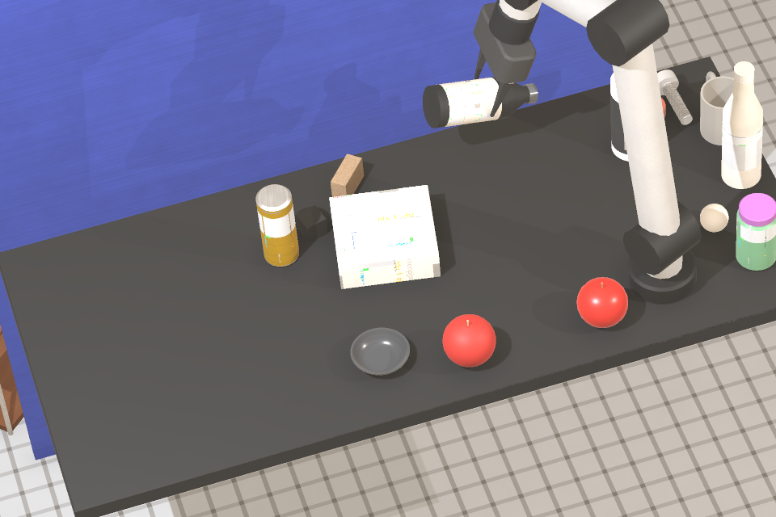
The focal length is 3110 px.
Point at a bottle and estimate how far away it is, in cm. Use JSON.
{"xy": [472, 102], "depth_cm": 467.3}
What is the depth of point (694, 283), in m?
4.582
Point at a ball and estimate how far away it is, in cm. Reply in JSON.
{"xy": [714, 217], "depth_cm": 462.5}
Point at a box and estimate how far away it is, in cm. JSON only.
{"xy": [385, 237], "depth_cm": 462.5}
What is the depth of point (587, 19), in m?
4.311
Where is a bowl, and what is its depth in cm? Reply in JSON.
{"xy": [380, 350], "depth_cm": 454.7}
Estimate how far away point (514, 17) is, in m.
4.532
